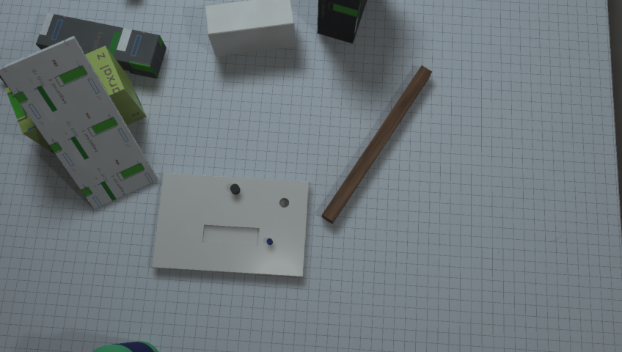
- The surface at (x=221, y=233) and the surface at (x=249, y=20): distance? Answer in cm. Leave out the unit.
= 22.2
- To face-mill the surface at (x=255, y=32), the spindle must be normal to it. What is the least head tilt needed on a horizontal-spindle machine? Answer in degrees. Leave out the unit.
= 0
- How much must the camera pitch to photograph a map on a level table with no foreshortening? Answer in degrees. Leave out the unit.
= 14
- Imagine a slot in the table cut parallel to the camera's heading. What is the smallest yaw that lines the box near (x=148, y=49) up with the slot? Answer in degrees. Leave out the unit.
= 78
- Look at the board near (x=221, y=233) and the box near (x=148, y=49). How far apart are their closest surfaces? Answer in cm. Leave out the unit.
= 11.1
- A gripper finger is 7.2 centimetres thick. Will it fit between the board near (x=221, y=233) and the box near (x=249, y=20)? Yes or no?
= yes
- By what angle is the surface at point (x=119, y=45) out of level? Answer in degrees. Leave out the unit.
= 0
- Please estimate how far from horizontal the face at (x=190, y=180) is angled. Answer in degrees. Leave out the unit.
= 0
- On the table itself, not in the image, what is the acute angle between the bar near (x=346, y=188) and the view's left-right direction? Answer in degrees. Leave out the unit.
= 56
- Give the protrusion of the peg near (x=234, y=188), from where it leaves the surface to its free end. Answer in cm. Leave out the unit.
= 0.9
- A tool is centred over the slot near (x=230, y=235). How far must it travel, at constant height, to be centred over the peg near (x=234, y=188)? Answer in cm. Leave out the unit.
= 4.7
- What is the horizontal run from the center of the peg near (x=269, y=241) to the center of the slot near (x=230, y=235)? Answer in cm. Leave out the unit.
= 4.0
